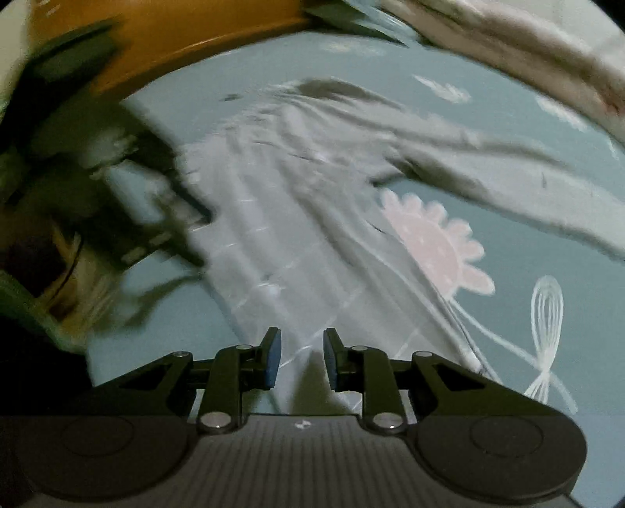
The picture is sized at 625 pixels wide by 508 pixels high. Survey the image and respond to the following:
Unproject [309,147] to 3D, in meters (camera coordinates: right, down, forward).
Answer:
(0.010, -0.138, 0.312)

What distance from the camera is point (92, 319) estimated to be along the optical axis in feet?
0.737

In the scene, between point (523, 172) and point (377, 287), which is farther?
point (523, 172)

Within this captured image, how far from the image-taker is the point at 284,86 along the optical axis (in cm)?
45.9

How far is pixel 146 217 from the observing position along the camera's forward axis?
0.968 feet

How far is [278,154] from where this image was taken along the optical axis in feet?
1.024

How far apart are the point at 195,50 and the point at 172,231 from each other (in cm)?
86.6

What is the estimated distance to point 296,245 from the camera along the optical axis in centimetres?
23.8

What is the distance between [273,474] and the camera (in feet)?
0.130

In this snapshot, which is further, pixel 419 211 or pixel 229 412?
pixel 419 211

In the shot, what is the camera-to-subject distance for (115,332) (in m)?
0.214

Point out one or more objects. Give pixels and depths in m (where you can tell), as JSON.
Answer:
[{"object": "quilt", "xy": [527, 42]}, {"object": "pale trouser cloth", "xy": [281, 234], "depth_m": 0.247}]

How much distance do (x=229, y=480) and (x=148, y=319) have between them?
21.5cm

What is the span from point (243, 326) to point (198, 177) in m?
0.204

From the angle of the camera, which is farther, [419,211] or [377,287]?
[419,211]

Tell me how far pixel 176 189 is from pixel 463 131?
1.142 ft

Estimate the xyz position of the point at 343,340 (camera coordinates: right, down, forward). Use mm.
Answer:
(28, 47, 189)

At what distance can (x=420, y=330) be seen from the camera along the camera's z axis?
183 mm
